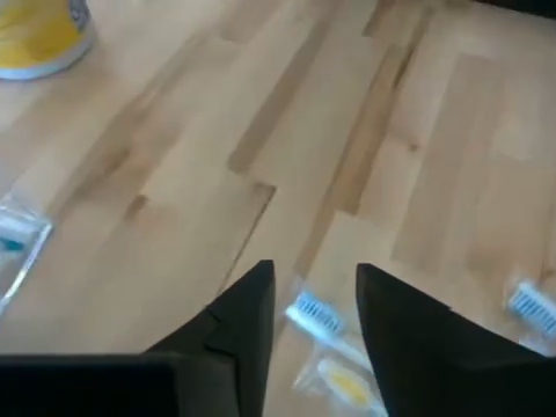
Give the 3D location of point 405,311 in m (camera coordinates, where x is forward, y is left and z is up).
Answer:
(0.074, -0.025, -0.020)

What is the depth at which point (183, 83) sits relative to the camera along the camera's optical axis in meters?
0.318

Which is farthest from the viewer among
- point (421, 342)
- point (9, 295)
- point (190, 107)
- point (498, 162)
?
point (190, 107)

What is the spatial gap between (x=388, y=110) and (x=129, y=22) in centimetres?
26.1

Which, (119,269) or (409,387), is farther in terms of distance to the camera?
(119,269)

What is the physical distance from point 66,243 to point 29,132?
0.111 meters

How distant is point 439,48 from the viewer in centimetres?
33.4

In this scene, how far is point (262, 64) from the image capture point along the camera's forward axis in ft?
1.077

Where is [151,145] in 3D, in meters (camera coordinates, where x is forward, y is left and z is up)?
(0.285, 0.096, 0.048)

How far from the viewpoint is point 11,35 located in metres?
0.286

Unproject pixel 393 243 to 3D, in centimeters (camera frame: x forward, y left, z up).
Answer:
(24.0, -7.4, -2.3)

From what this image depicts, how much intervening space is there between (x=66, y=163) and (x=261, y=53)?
185 millimetres

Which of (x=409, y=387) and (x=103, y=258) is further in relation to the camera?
(x=103, y=258)

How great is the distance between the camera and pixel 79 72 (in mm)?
328

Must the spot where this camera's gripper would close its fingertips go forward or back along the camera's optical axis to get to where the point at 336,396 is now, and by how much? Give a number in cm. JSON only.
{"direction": "forward", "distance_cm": 8.6}

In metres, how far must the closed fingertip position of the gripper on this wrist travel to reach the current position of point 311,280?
0.122

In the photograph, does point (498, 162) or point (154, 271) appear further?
point (498, 162)

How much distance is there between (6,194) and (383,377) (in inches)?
11.31

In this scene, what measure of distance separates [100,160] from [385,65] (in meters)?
0.246

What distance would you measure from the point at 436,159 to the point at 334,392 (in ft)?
0.577

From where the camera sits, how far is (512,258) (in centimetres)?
23.3

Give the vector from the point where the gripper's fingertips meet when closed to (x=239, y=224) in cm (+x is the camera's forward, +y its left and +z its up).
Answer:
(14.1, 3.7, 1.0)

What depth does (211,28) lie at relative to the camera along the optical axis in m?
0.355

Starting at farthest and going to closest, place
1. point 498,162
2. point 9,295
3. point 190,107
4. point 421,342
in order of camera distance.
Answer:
1. point 190,107
2. point 498,162
3. point 9,295
4. point 421,342

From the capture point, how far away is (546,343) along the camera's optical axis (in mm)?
204

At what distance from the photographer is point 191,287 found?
22.8 cm

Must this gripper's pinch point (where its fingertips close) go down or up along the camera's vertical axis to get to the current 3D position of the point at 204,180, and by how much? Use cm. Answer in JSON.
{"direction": "up", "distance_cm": 4.0}
